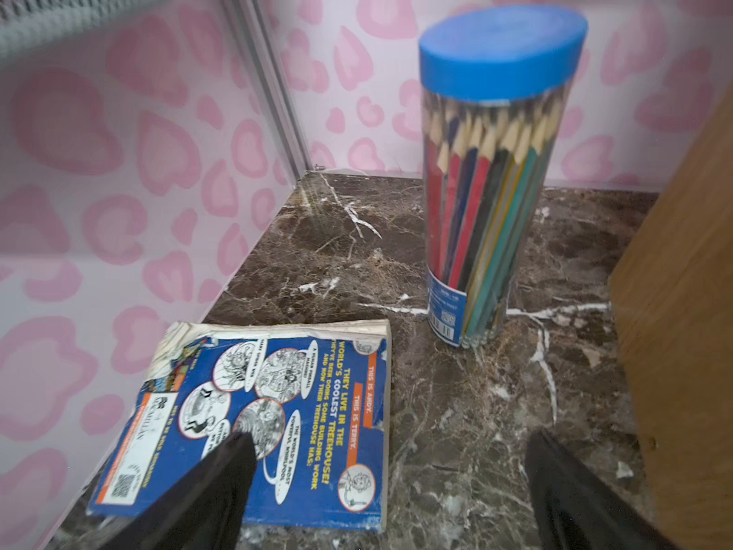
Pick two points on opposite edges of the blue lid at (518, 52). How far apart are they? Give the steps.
Real size: about 6.1 cm
Edges: (420, 57), (581, 49)
Size in pixels = sqrt((581 - 420)^2 + (57 - 49)^2) = 161 px
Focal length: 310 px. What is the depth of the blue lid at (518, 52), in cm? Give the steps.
Distance from the camera = focal length * real size / size in pixels = 310 * 6.1 / 161 = 11.7 cm
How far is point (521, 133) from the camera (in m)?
0.13
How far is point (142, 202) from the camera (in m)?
0.30
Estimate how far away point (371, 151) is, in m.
0.45
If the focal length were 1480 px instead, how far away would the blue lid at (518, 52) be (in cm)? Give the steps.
Distance from the camera = focal length * real size / size in pixels = 1480 * 6.1 / 161 = 56.1 cm
